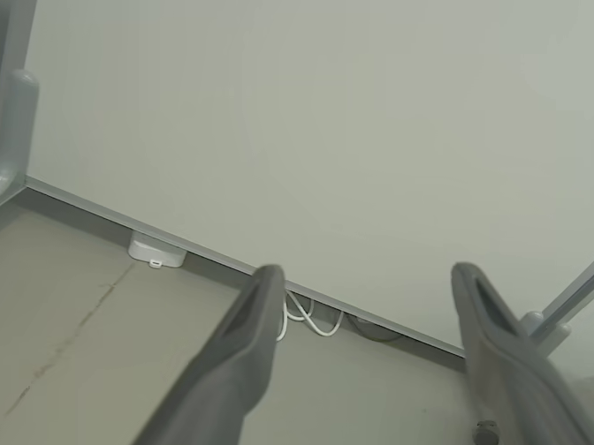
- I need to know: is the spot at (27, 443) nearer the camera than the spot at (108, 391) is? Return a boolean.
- True
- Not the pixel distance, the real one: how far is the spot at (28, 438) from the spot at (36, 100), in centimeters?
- They're about 46.2 centimetres apart.
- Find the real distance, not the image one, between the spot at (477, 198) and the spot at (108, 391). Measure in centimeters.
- Roughly 61.8 centimetres in a straight line.
